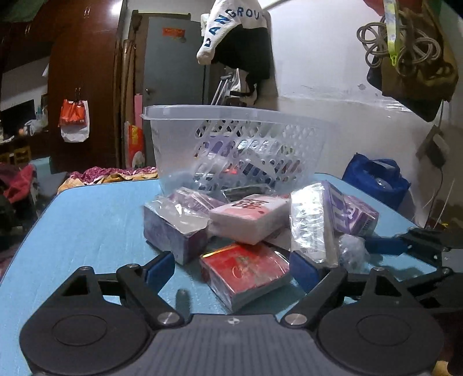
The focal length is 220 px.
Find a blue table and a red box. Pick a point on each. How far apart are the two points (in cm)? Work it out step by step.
Blue table: at (87, 220), depth ≈ 23.0 cm
Red box: at (246, 272), depth ≈ 14.8 cm
Offset in the image plane ≈ 19.5 cm
Depth offset = 23.0 - 14.8 = 8.2 cm
Total distance = sqrt(offset in the image plane^2 + depth offset^2) = sqrt(19.5^2 + 8.2^2) = 21.2 cm
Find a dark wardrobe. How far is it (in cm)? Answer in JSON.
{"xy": [84, 72], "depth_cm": 147.2}
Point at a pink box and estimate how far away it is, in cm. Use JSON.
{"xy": [249, 217], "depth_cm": 16.8}
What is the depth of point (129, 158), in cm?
221.5
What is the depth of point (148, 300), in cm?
7.0
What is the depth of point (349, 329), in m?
0.051
